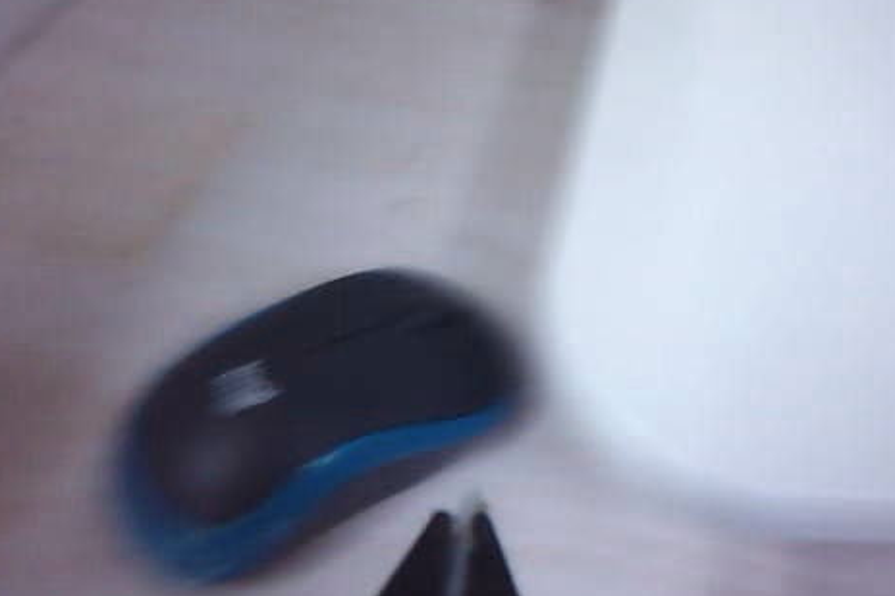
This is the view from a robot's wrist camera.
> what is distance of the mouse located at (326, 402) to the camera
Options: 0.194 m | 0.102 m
0.194 m
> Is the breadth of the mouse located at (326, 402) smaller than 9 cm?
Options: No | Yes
Yes
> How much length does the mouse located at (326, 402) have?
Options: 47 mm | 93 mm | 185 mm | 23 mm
93 mm
